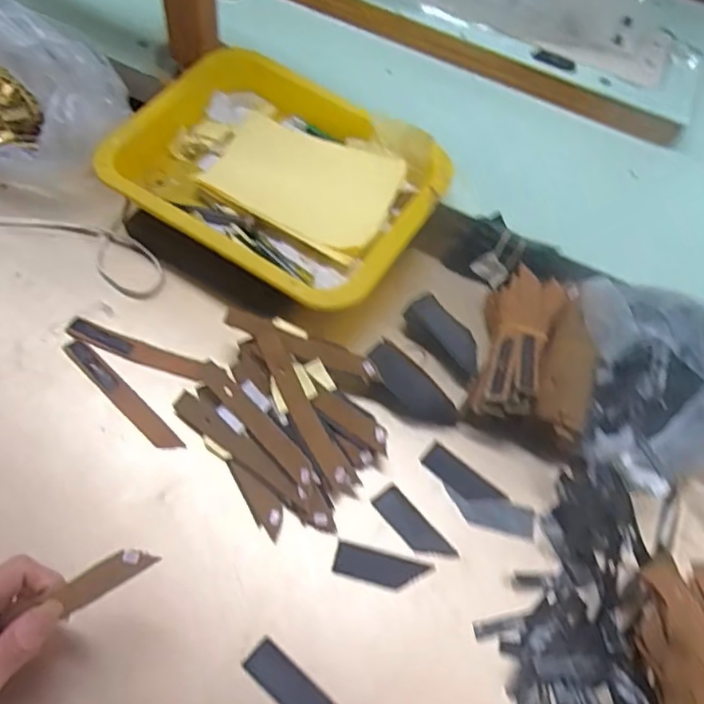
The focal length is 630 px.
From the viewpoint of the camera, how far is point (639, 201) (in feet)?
2.186

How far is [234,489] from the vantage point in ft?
1.442

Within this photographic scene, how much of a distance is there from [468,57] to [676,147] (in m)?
0.231

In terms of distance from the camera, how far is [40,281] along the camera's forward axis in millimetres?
515

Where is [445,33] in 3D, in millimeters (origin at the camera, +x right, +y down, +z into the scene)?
(97, -331, 653)

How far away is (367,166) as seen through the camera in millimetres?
563

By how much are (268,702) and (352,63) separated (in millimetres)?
605

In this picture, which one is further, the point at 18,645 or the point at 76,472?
the point at 76,472

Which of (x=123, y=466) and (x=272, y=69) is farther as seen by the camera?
(x=272, y=69)

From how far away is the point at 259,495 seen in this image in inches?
17.20

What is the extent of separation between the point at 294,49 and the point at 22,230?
0.353 metres

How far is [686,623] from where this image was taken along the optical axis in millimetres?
370

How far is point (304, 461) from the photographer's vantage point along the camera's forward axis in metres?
0.442

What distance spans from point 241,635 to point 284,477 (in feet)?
0.335

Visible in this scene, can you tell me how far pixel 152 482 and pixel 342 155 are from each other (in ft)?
1.071

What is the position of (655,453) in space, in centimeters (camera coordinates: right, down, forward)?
(21.6, 7.2, 44.8)

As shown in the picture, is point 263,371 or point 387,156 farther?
point 387,156

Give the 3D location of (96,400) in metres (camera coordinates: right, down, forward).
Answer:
(-0.186, 0.035, 0.463)

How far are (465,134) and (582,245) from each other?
18.1cm

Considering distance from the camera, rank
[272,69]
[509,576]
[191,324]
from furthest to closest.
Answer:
[272,69] > [191,324] > [509,576]

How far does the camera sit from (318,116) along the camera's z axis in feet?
1.911

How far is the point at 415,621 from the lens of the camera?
40.9 centimetres

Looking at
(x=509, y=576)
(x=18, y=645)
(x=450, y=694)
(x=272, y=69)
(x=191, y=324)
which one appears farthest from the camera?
(x=272, y=69)
